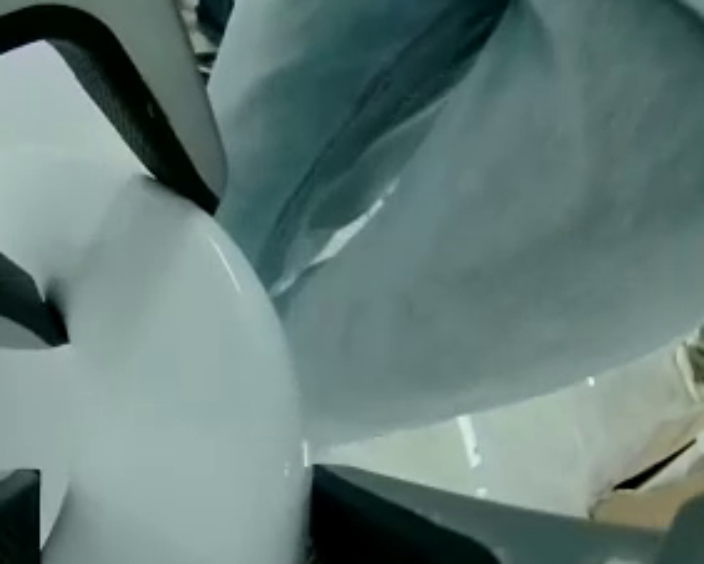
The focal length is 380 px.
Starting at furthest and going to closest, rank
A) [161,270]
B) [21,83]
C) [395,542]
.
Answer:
[21,83]
[161,270]
[395,542]

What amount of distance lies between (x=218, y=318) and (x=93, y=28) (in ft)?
0.230

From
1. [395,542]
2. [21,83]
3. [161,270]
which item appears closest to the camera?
[395,542]

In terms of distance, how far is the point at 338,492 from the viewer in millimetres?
73

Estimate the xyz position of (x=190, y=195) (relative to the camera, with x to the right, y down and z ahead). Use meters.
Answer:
(-0.046, -0.026, 0.103)

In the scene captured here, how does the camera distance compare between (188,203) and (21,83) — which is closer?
(188,203)

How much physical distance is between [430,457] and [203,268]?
81.6 centimetres

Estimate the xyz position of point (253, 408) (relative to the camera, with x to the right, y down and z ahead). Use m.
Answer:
(-0.019, 0.026, 0.074)

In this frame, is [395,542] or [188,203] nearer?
[395,542]

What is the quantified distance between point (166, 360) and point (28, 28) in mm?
83

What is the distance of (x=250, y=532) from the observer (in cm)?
6.3

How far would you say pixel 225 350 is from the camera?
0.084m

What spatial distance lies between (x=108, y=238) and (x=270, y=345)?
6.8 centimetres

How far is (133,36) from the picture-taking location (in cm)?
6.1

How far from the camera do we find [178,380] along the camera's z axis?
8.8 centimetres

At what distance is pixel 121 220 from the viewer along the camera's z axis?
0.324 feet

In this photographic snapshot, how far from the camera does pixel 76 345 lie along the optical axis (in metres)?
0.096

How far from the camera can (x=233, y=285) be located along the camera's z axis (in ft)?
0.269

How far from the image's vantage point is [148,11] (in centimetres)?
6.0

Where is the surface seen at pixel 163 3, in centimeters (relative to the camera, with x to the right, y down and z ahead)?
(-3.4, -6.1, 6.2)

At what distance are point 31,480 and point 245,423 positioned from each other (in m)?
0.052
